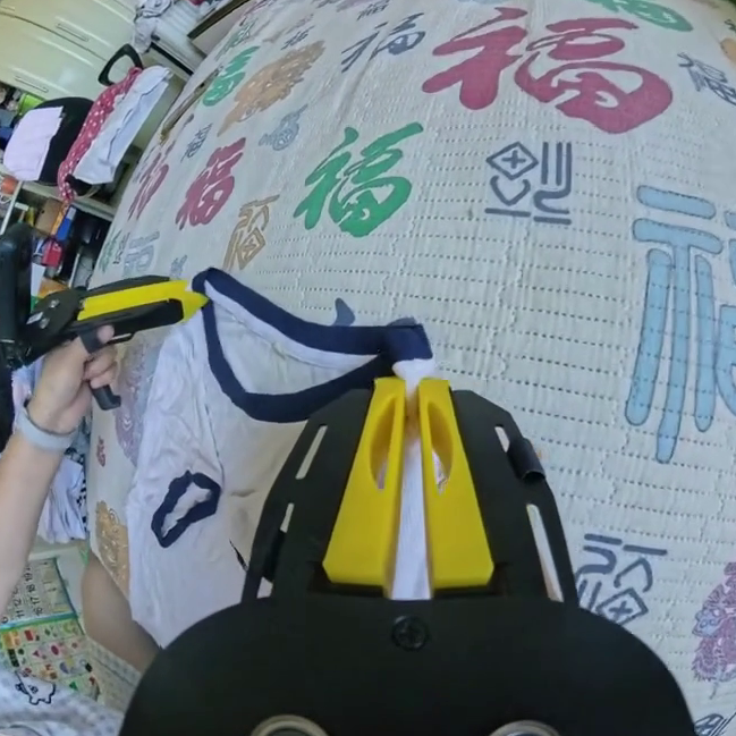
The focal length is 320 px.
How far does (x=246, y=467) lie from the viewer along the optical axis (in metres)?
0.228

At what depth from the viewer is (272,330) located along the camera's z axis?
0.227m

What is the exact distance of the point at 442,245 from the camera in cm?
17.3

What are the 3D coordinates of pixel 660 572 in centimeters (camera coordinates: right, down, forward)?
(14.6, 10.4, 9.4)

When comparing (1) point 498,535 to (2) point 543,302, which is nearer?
(1) point 498,535

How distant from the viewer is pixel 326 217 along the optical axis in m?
0.219

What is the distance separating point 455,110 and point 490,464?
0.782 ft

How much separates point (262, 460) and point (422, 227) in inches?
7.51

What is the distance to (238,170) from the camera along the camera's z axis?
0.300m

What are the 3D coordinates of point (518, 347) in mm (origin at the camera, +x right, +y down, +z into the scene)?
(75, -11, 147)

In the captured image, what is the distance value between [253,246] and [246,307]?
57 millimetres

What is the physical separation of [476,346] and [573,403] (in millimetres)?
57

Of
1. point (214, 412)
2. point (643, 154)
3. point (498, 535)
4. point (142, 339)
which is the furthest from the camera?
point (142, 339)

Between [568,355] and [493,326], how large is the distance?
4.1 centimetres

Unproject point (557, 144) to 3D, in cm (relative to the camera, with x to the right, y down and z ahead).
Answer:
(11.0, -14.2, 14.6)

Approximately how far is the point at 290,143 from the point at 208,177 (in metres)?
0.144

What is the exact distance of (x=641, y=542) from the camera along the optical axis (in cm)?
10.3

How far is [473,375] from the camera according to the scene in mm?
156

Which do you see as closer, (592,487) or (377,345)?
(592,487)

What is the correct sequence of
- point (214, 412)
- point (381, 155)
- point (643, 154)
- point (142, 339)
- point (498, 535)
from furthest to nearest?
point (142, 339)
point (214, 412)
point (381, 155)
point (643, 154)
point (498, 535)

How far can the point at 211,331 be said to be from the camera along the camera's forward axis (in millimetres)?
268

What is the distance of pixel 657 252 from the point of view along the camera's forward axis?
116mm

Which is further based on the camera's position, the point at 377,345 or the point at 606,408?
the point at 377,345
